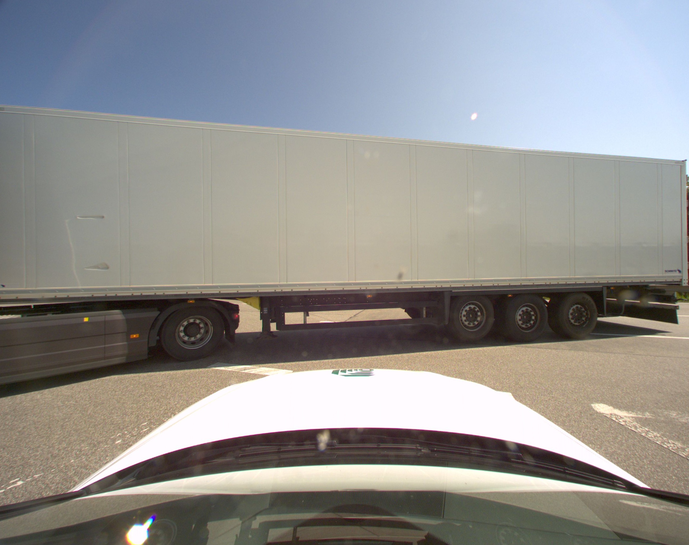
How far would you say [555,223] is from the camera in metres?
5.54

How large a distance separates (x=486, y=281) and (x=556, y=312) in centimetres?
200

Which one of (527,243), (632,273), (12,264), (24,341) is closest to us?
(24,341)

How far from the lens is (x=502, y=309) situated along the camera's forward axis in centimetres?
553

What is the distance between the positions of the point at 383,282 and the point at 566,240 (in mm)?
4183

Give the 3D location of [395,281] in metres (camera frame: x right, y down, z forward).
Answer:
(0.89, 0.20, 4.92)

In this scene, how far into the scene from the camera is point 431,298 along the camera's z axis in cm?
546

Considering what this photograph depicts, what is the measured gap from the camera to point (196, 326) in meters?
4.83

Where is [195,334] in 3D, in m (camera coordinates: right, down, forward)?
(-2.84, 1.16, 4.76)

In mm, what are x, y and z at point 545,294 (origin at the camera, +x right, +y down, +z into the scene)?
(4680, 544, 6145)

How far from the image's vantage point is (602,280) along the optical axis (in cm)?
576

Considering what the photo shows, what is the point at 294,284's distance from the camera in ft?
15.1

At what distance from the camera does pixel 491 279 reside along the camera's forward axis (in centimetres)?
525

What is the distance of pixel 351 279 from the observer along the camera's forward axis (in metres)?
5.11

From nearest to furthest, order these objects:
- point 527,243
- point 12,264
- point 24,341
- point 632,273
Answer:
point 24,341 < point 12,264 < point 527,243 < point 632,273

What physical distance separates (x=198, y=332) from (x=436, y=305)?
15.7 feet

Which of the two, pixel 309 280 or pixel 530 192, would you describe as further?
pixel 530 192

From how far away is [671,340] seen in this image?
5347 millimetres

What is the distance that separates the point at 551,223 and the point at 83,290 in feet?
28.7

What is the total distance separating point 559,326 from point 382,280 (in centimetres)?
419

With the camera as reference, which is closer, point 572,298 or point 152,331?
point 152,331

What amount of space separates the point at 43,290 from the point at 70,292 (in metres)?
0.39
